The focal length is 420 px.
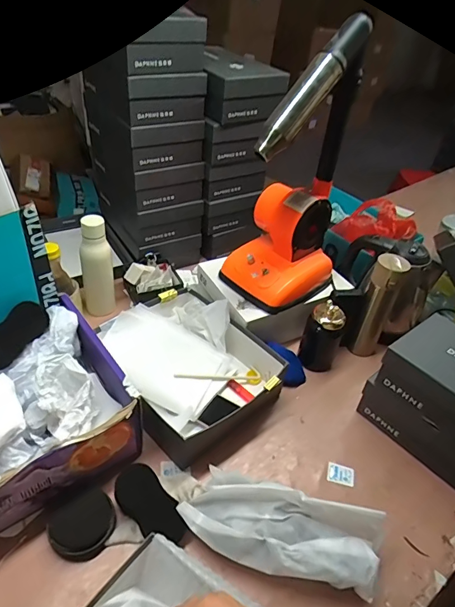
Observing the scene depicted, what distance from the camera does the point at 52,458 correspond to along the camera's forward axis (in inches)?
23.40

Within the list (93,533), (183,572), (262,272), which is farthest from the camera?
(262,272)

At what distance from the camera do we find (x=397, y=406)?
2.478ft

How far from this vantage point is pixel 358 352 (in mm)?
971

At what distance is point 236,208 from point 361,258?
344 millimetres

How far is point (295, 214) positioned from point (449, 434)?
1.534 ft

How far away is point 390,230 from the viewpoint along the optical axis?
1.063 m

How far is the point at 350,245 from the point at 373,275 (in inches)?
7.09

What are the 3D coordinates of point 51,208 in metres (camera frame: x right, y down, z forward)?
(-1.006, -0.540, 2.418)

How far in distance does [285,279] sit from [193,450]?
39.0 centimetres

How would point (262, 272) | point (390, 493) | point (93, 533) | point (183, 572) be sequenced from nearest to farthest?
point (183, 572), point (93, 533), point (390, 493), point (262, 272)

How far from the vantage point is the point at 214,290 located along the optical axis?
0.944 m

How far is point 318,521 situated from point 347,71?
69.6cm

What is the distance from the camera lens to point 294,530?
601mm

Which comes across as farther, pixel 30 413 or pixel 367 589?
pixel 30 413

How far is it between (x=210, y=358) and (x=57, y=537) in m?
0.397

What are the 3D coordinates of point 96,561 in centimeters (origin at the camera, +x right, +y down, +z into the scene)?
(-18.8, 36.9, 60.7)

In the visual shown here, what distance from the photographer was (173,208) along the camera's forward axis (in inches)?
40.97

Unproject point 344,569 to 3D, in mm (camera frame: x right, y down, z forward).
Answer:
(155, 352, 560)

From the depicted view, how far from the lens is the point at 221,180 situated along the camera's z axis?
1037 mm

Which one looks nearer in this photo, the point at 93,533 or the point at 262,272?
the point at 93,533

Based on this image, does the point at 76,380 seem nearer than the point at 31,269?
Yes

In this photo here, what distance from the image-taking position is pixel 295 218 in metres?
0.833
